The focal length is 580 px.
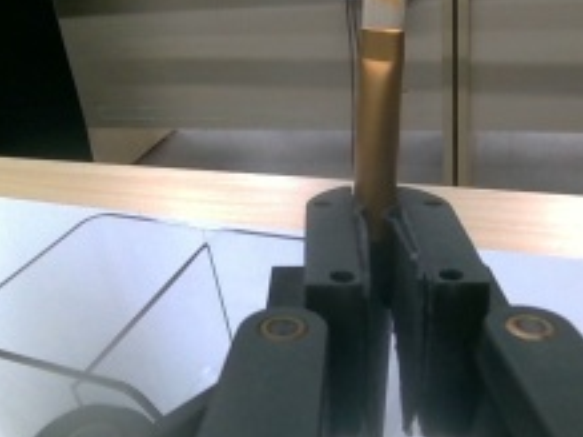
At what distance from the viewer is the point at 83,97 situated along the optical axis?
1.829m

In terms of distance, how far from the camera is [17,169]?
56.0 centimetres

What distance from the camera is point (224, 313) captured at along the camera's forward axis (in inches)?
7.53

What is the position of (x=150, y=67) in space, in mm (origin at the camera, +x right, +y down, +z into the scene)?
(-404, -434, 1678)

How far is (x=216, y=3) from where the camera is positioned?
1.491 m

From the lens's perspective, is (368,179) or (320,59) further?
(320,59)

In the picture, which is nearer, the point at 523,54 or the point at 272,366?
the point at 272,366

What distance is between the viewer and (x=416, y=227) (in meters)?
0.089

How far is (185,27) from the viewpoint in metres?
1.563

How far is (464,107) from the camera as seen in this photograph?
1.412 metres

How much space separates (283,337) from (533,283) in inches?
9.72

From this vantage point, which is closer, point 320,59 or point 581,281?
point 581,281

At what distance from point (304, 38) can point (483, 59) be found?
1.451 feet

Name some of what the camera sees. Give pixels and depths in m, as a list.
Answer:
- slim gold-brown stick [376, 110]: 0.095 m

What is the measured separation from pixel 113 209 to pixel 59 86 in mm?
1008

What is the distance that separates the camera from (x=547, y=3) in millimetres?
1221

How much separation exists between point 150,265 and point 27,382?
0.186ft

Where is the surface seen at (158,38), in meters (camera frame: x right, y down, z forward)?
(-0.368, -0.501, 1.615)
